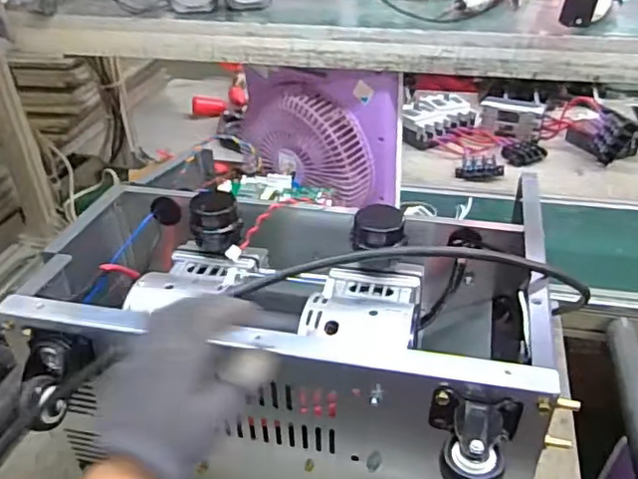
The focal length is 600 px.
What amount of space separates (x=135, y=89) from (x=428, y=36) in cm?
140.1

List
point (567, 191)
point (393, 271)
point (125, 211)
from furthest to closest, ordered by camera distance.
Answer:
point (567, 191)
point (125, 211)
point (393, 271)

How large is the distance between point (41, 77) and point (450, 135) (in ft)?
3.126

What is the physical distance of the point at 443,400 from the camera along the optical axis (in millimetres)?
466

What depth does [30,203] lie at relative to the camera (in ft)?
3.766

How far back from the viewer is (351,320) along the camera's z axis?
56.0 cm

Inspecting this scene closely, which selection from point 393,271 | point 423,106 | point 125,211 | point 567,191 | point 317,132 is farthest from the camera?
point 423,106

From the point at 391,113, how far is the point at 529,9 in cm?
26.6

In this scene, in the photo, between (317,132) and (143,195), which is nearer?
(143,195)

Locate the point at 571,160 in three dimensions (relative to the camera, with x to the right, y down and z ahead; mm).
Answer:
(611, -186, 1460)

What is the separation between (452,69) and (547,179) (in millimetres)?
626

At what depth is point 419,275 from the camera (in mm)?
641

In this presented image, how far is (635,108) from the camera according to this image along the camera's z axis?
1.755 m

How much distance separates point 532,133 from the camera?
154.3 centimetres

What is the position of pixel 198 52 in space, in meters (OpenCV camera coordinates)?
(-0.182, -0.281, 0.955)

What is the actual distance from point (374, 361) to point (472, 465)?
13.0cm

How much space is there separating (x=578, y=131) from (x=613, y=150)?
0.416 ft

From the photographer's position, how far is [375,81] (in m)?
0.955

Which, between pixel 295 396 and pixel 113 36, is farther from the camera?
pixel 113 36

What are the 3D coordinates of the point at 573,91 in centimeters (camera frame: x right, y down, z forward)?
(71.5, -40.9, 171.5)

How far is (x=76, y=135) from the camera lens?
149.3 cm

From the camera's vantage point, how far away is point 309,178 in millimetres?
1051

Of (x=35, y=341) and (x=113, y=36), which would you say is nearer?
(x=35, y=341)
